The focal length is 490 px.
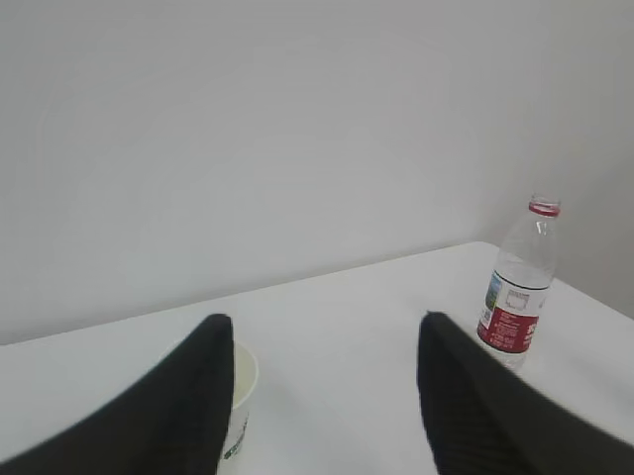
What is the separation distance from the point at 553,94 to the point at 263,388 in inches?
26.85

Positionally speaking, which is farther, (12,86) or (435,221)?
(435,221)

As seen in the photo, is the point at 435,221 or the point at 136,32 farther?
the point at 435,221

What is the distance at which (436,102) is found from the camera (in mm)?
726

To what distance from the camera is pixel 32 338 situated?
57.8cm

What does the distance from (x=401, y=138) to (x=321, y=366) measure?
0.355 m

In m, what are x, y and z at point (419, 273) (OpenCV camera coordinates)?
(0.164, 0.084, 0.781)

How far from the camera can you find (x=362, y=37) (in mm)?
626

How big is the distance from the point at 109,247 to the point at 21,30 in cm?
24.3

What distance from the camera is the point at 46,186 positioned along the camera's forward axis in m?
0.515

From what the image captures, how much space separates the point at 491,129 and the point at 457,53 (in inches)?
6.18

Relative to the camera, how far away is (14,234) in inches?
20.32

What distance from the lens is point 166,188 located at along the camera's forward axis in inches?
22.86

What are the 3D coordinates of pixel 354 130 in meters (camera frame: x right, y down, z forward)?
(0.052, -0.127, 0.678)

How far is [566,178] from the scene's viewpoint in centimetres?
96.3

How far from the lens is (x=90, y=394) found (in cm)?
48.7
